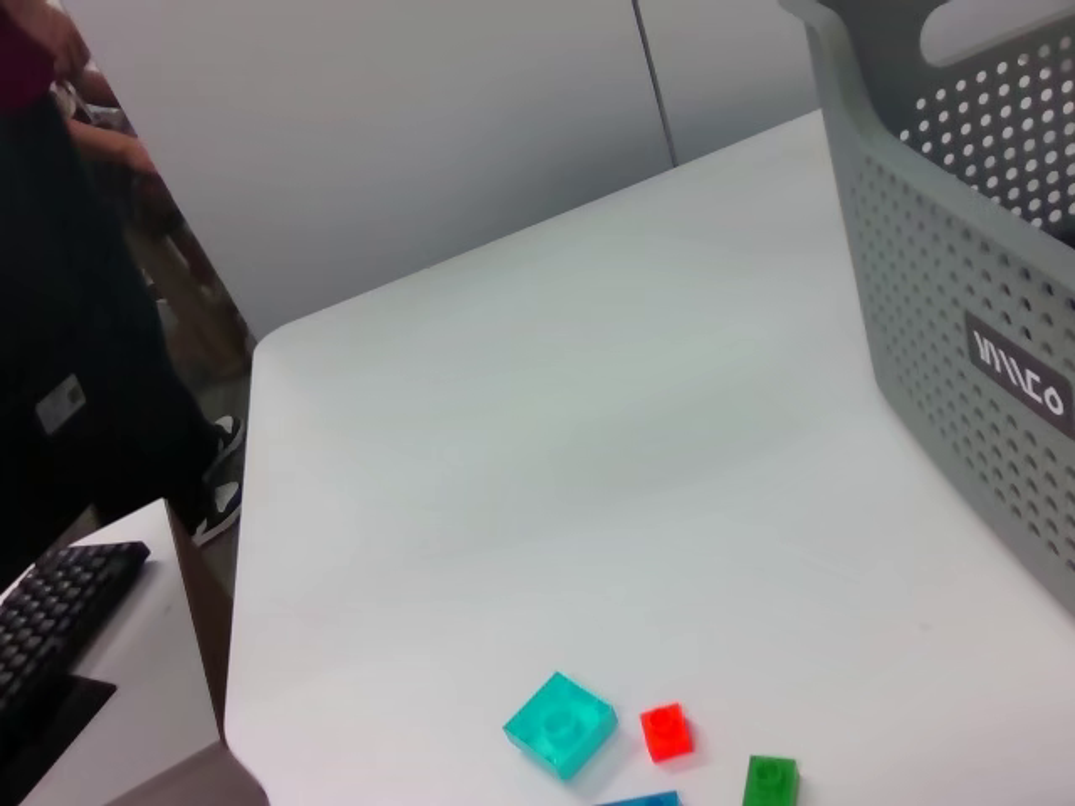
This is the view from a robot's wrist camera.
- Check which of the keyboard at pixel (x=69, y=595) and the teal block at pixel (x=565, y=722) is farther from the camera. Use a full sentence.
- Ranking the keyboard at pixel (x=69, y=595) and the teal block at pixel (x=565, y=722) by depth, the farther comes out as the keyboard.
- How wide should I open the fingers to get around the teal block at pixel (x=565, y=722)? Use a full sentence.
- The teal block at pixel (x=565, y=722) measures 3 centimetres across.
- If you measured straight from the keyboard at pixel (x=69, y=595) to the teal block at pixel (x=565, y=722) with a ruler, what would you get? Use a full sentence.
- As the crow flies, the keyboard at pixel (x=69, y=595) to the teal block at pixel (x=565, y=722) is 65 centimetres.
